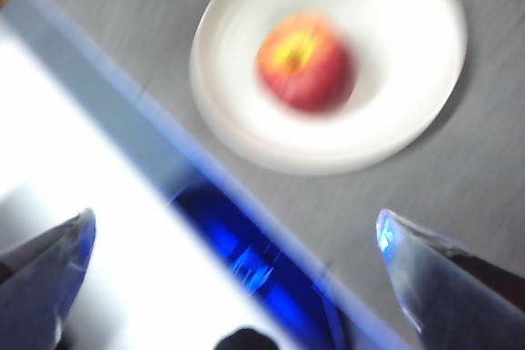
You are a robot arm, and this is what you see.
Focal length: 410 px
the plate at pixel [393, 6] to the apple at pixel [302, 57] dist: 11 centimetres.
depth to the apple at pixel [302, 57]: 27 centimetres.
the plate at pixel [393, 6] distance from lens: 33 centimetres.
